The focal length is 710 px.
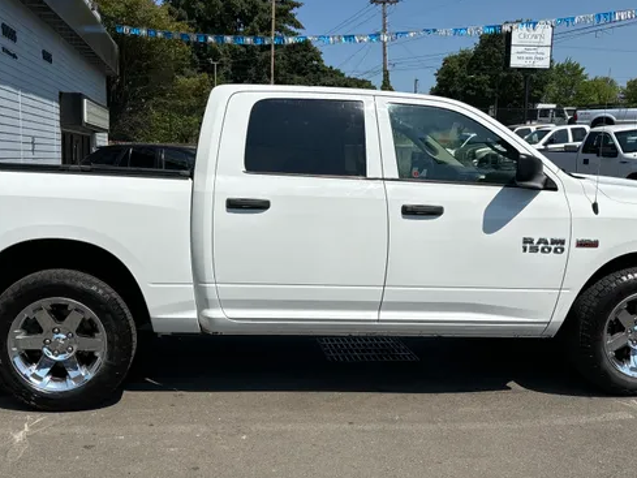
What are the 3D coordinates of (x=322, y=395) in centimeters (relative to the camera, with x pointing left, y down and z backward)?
(-3, 107, -486)

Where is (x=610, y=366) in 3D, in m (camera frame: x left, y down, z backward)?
(-1.93, 0.85, -4.76)

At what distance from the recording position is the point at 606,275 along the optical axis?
4.76 m

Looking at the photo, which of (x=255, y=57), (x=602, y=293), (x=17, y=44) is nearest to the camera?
(x=602, y=293)

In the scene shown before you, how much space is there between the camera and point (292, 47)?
64113mm

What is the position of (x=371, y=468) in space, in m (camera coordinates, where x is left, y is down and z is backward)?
(-0.28, 1.22, -3.77)

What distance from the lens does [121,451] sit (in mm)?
3913

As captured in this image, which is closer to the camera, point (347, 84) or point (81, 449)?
point (81, 449)

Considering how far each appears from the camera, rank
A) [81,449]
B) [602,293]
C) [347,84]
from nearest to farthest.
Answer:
1. [81,449]
2. [602,293]
3. [347,84]

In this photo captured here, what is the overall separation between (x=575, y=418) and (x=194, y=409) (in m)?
2.42

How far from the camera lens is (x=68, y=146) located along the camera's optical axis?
20664mm

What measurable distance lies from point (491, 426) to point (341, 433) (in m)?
0.94

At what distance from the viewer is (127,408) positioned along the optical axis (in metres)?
4.56

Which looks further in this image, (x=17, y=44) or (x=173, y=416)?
(x=17, y=44)

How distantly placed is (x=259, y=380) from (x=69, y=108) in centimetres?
1572

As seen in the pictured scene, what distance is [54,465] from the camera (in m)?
3.72

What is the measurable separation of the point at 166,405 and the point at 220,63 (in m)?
54.8

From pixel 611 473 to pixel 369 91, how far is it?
8.69ft

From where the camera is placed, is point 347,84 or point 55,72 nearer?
point 55,72

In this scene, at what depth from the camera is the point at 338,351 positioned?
5901 mm

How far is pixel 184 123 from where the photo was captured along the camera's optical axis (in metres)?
39.2

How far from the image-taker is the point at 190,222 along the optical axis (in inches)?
171

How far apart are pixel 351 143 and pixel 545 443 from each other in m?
2.13
